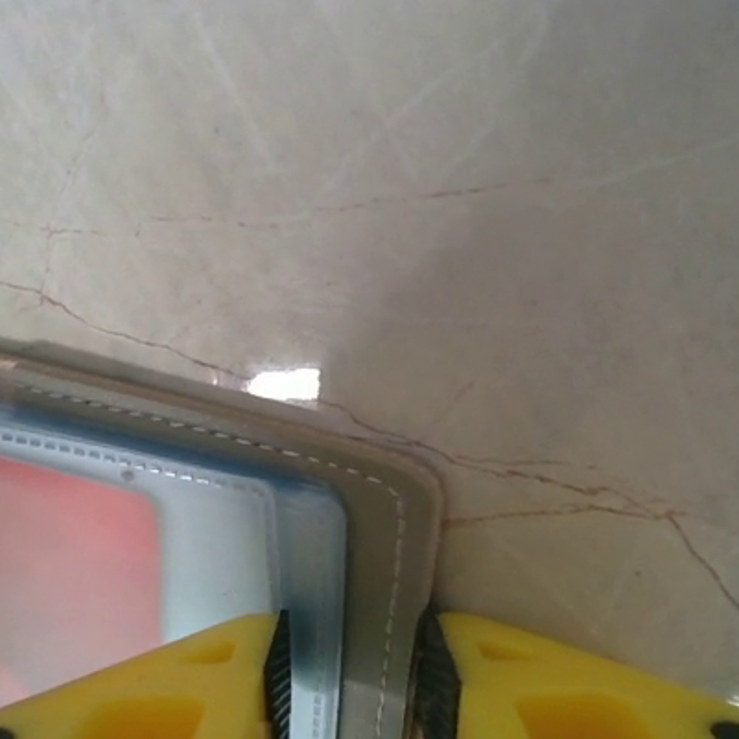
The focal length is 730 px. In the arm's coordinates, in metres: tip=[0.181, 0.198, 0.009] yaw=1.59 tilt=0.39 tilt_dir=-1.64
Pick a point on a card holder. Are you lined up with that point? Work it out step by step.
Card holder: pixel (382, 542)
Where the gripper would land: (358, 645)
Error right in the picture ≈ 0.003 m
Error up in the picture ≈ 0.017 m
Picture right, in the arm's axes = (cos(yaw), sin(yaw)) = (cos(1.59), sin(1.59)) = (-0.019, 1.000)
Picture up, in the arm's axes = (-sin(yaw), cos(yaw)) = (-1.000, -0.019)
Move = error right * picture right + error up * picture up = 0.003 * (-0.019, 1.000) + 0.017 * (-1.000, -0.019) = (-0.017, 0.003) m
Target = tip + move = (0.181, 0.198) + (-0.017, 0.003) = (0.164, 0.201) m
Distance to move = sqrt((-0.017)^2 + 0.003^2) = 0.017 m
Lined up (within 0.02 m)? 0.017 < 0.02, so yes
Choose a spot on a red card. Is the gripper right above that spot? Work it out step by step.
Red card: pixel (43, 561)
Where the gripper would land: (358, 645)
Error right in the picture ≈ -0.049 m
Error up in the picture ≈ 0.002 m
Picture right, in the arm's axes = (cos(yaw), sin(yaw)) = (cos(1.59), sin(1.59)) = (-0.019, 1.000)
Picture up, in the arm's axes = (-sin(yaw), cos(yaw)) = (-1.000, -0.019)
Move = error right * picture right + error up * picture up = -0.049 * (-0.019, 1.000) + 0.002 * (-1.000, -0.019) = (-0.001, -0.049) m
Target = tip + move = (0.181, 0.198) + (-0.001, -0.049) = (0.180, 0.149) m
Distance to move = sqrt((-0.001)^2 + (-0.049)^2) = 0.049 m
Lined up (within 0.02 m)? 0.049 >= 0.02, so no
